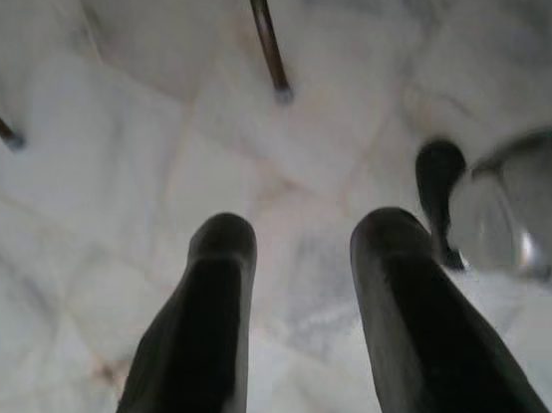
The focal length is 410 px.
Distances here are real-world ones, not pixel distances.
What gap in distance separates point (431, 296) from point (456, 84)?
56.5cm

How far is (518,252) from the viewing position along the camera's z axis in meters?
0.245

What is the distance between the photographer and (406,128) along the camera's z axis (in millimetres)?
573

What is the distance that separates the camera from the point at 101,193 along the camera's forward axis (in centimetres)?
66.1

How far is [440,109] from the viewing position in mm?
562

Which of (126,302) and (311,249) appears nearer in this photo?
(311,249)

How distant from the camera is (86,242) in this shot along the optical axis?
678mm

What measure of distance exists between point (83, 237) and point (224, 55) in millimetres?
378

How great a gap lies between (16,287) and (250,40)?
23.10 inches

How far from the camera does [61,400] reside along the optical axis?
740 millimetres

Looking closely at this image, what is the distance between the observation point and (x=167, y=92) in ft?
2.038

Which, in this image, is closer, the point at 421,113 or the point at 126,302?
the point at 421,113

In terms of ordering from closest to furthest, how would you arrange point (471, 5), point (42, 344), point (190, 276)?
point (190, 276)
point (471, 5)
point (42, 344)

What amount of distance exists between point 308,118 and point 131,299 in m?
0.416

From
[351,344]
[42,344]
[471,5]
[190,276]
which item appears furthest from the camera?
[42,344]

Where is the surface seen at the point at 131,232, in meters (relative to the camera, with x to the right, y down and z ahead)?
(-0.238, 0.042, 0.663)

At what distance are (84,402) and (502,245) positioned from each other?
29.98 inches

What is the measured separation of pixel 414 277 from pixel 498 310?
1.998ft

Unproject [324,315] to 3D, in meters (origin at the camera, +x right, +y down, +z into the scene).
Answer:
(0.075, 0.171, 0.631)

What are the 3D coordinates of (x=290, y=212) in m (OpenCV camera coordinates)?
(0.022, 0.009, 0.617)

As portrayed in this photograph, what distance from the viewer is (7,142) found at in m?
0.646

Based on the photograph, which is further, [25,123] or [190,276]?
[25,123]

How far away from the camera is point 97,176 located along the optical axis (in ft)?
2.157
